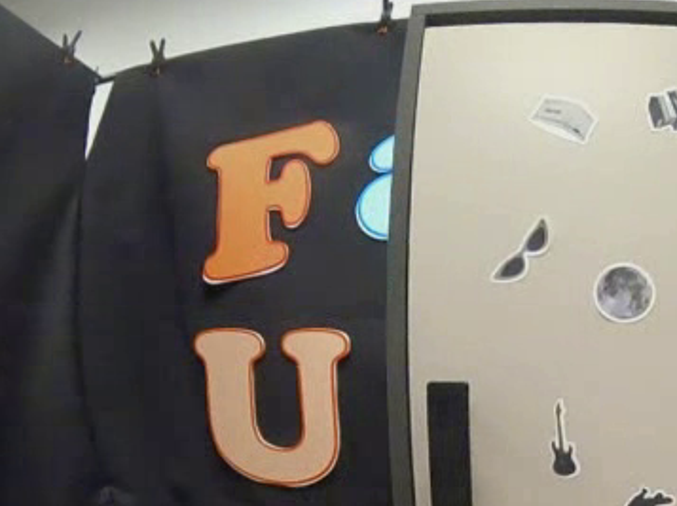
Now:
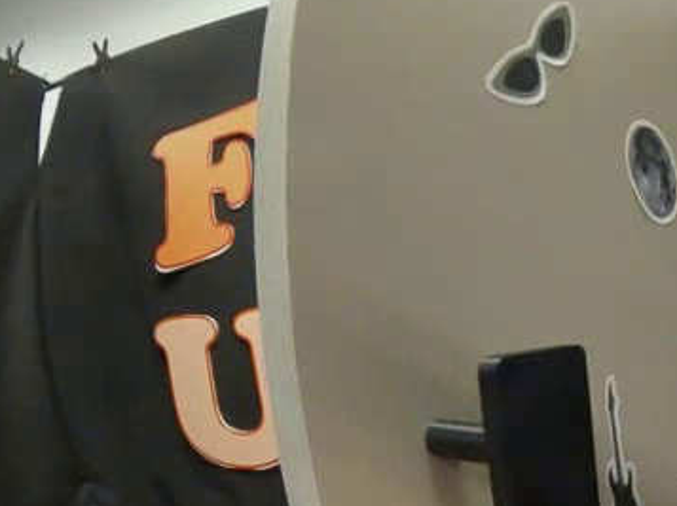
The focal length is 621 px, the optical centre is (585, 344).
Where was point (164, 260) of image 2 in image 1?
[212, 271]
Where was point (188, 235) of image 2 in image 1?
[239, 249]
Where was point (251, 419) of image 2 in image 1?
[290, 436]
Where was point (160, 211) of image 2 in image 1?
[211, 221]
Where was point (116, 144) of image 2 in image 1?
[167, 149]
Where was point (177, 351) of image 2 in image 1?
[217, 363]
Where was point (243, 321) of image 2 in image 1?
[292, 340]
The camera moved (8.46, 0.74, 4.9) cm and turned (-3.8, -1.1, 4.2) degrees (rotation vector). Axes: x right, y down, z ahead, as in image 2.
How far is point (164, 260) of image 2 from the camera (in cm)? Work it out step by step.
In image 1: (212, 271)
Lens distortion: too large to triangulate
Depth by eye: about 87.5 cm
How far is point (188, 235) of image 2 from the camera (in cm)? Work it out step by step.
In image 1: (239, 249)
Lens distortion: too large to triangulate
Depth by eye: about 87.7 cm
